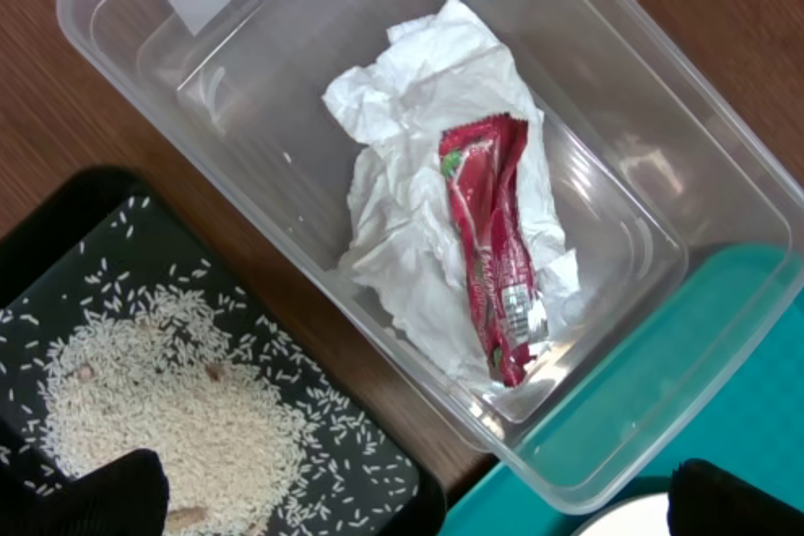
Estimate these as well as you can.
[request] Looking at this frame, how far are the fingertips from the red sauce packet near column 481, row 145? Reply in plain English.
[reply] Right now, the red sauce packet near column 481, row 145 is 21.2 cm from the gripper tips.
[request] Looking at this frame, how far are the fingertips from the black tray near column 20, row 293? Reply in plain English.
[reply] Right now, the black tray near column 20, row 293 is 30.7 cm from the gripper tips.
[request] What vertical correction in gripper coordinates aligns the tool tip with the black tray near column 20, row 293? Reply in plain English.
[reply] For the arm to point straight at the black tray near column 20, row 293, its up/down shift in the tool frame is 5.8 cm down.
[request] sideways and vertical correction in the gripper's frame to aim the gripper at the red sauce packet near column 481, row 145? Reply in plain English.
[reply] The in-plane displacement from the gripper axis to the red sauce packet near column 481, row 145 amounts to 3.1 cm right and 2.1 cm up.
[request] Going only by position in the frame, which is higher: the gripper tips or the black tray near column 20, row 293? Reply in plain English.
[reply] In the frame, the black tray near column 20, row 293 appears higher than the gripper tips.
